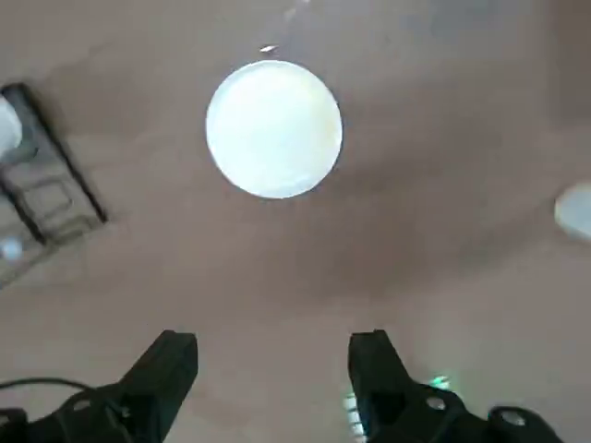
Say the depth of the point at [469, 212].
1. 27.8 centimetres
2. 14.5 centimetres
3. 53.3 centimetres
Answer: 3
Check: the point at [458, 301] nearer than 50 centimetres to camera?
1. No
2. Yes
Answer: 1
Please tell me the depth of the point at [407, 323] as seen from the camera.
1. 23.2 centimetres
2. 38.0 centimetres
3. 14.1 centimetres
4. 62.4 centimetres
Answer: 4
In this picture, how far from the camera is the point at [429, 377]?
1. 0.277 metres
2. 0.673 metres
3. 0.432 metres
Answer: 2
